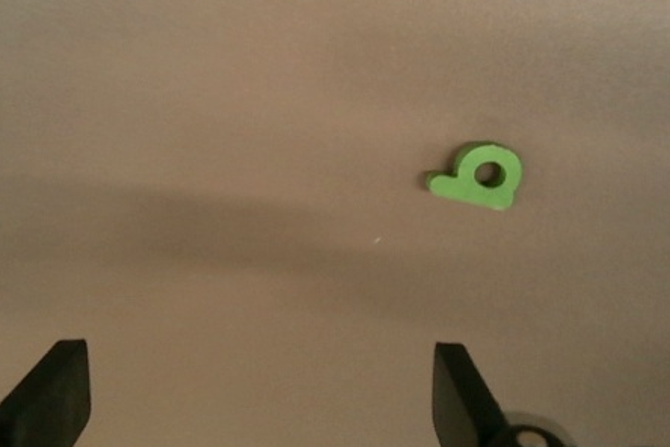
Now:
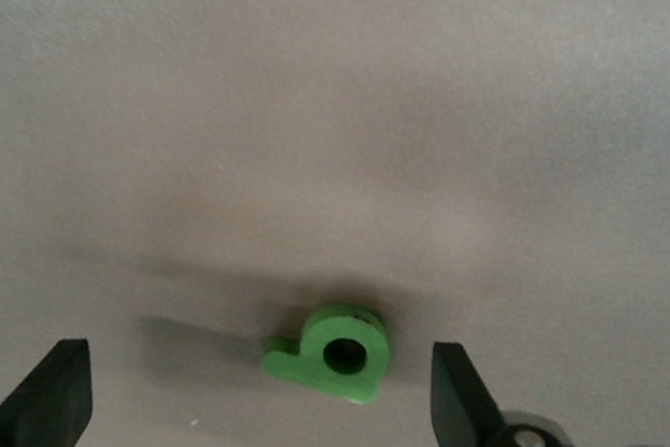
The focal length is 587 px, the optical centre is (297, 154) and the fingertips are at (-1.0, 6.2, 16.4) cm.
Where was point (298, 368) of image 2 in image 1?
[456, 187]
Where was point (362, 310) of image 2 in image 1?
[499, 142]
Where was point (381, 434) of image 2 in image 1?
[514, 234]
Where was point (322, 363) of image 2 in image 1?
[473, 181]
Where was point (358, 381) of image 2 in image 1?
[499, 193]
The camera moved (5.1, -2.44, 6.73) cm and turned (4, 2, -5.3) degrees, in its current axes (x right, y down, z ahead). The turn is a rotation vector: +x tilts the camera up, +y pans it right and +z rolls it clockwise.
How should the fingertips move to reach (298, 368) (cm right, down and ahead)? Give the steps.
In image 1: (456, 187)
Lens distortion: small
With the camera's turn undone = (456, 187) rotated by (-4, -2, 5.3) degrees = (430, 241)
Shift in x = 430 - 298 = 132 px
Pixels from centre = 430 - 297 = 133 px
Depth = (focal length * move right - pixels from centre * move ahead) / shift = (587 * 5.1 - 133 * 6.73) / 132 = (2993.7 - 895.09) / 132 = 2098.61 / 132 = 15.9 cm
Right of the camera = (x - centre x) * depth / focal length = (298 - 297) * 15.9 / 587 = 0.0 cm
Down from the camera = (y - centre y) * depth / focal length = (368 - 154) * 15.9 / 587 = 5.8 cm
Offset = (right, down, depth) - fingertips = (0.0, 5.8, 15.9) - (-1.0, 6.2, 16.4) = (1.0, -0.4, -0.5) cm
Between the fingers? yes
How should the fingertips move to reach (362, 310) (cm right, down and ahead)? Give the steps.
In image 1: (499, 142)
Lens distortion: small
With the camera's turn undone = (499, 142) rotated by (-4, -2, 5.3) degrees = (475, 200)
Shift in x = 475 - 362 = 113 px
Pixels from centre = 475 - 297 = 178 px
Depth = (focal length * move right - pixels from centre * move ahead) / shift = (587 * 5.1 - 178 * 6.73) / 113 = (2993.7 - 1197.94) / 113 = 1795.76 / 113 = 15.9 cm
Right of the camera = (x - centre x) * depth / focal length = (362 - 297) * 15.9 / 587 = 1.8 cm
Down from the camera = (y - centre y) * depth / focal length = (310 - 154) * 15.9 / 587 = 4.2 cm
Offset = (right, down, depth) - fingertips = (1.8, 4.2, 15.9) - (-1.0, 6.2, 16.4) = (2.8, -2.0, -0.5) cm
Between the fingers? no
